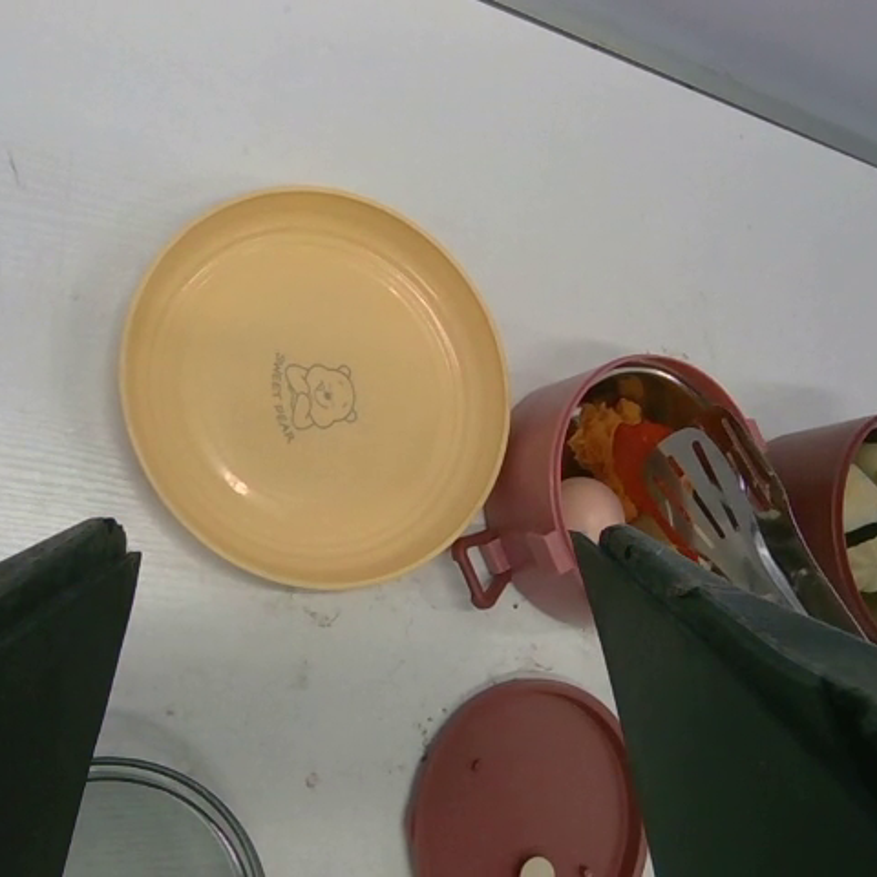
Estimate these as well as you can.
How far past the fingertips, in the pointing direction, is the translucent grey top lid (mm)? ~6 millimeters
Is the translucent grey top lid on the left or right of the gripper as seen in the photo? Left
